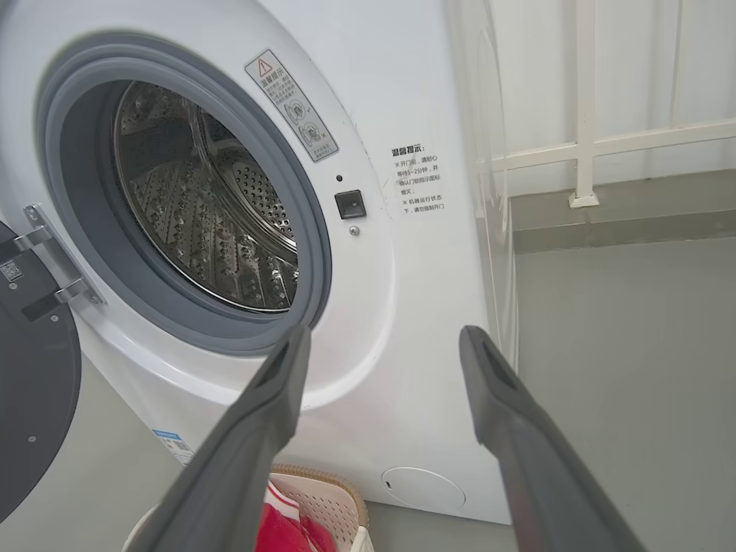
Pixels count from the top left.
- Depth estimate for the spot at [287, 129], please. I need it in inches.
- Approx. 10.6 inches
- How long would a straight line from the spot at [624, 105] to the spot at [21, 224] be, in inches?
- Approx. 42.9 inches
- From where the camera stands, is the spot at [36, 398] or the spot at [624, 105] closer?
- The spot at [36, 398]
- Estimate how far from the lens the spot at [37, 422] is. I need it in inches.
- Approx. 16.5 inches
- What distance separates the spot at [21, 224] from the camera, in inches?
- Approx. 16.5 inches
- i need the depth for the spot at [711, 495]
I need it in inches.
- Approx. 16.0 inches
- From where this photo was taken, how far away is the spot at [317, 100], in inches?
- Approx. 9.9 inches
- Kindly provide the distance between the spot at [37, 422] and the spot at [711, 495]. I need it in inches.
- Approx. 30.8 inches
